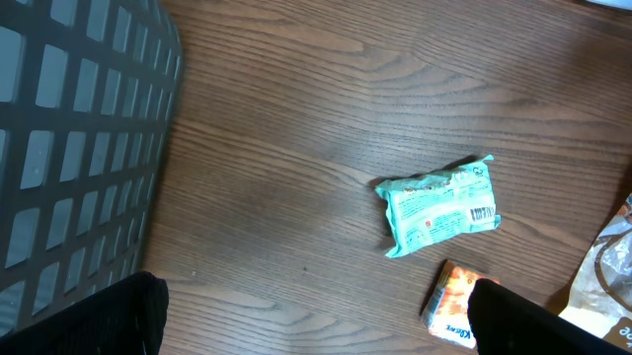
Operator: In the camera frame, which vertical direction should the end effector take to reach the dark grid basket at (91, 52): down or up?
Robot: up
Operator: On the image's horizontal axis, does the dark grid basket at (91, 52) fall left or right of the teal packet?
Robot: left
Operator: In the photo, compared with the dark grid basket at (91, 52), is the teal packet down or up?
Robot: down
Operator: To get the barcode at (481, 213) over to the dark grid basket at (91, 52), would it have to go right or left in the image?
Robot: left
Operator: Please state whether the barcode is down or up from the dark grid basket at (91, 52) in the image frame.
Robot: down
Operator: Quick check: if the gripper pushes 0.47 metres straight ahead, do the fingertips go beyond the barcode?
Robot: yes
